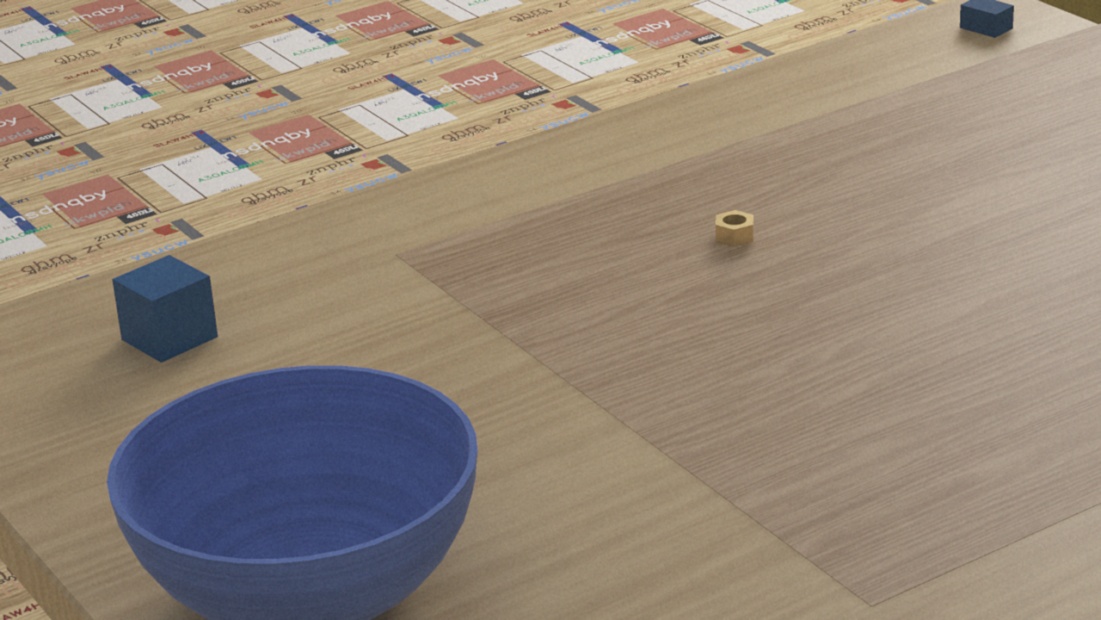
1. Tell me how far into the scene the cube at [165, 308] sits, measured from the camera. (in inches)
The cube at [165, 308] sits about 44.9 inches away.
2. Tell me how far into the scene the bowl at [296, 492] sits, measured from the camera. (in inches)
The bowl at [296, 492] sits about 39.9 inches away.
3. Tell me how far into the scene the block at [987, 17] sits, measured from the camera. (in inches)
The block at [987, 17] sits about 57.0 inches away.
